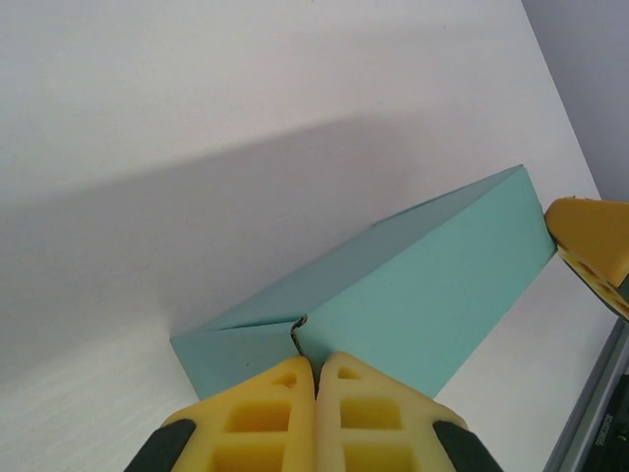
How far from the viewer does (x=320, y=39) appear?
259 mm

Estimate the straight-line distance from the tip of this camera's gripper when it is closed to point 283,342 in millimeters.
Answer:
12

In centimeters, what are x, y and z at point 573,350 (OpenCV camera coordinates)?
(26.0, 11.3, 37.8)

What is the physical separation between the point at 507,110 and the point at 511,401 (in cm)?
28.7

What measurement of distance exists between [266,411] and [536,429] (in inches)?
13.09

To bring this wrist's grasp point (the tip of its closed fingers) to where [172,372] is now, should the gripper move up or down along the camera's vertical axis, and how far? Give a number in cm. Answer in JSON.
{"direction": "down", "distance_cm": 2.3}

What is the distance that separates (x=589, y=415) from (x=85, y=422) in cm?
42.4

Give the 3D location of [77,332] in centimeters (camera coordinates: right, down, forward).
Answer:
(-9.0, 3.7, 14.6)

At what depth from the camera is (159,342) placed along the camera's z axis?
0.163 metres

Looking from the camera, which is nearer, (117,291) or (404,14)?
(117,291)

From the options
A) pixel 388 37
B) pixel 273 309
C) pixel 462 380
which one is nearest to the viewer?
pixel 273 309

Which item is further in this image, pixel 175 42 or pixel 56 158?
pixel 175 42

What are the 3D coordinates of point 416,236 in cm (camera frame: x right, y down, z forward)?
(3.7, 0.0, 13.7)

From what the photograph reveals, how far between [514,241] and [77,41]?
8.26 inches

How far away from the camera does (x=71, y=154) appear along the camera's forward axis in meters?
0.158

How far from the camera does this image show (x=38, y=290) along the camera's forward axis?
14.2cm

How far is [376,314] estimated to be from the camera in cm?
10.9

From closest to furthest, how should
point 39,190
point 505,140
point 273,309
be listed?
point 273,309 < point 39,190 < point 505,140

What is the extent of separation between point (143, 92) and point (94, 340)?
113 mm

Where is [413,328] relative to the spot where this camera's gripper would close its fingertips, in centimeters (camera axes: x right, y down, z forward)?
(2.9, -0.6, 2.4)

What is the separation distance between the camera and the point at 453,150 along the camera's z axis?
32.5 centimetres

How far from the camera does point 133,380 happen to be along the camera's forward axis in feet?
0.506

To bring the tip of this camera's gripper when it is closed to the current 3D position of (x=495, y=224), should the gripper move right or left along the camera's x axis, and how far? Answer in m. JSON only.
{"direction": "right", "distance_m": 0.074}

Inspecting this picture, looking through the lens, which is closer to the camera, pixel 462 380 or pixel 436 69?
pixel 462 380

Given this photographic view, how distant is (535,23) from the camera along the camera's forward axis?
0.522 metres

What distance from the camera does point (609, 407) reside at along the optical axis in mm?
382

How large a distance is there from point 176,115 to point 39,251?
86 millimetres
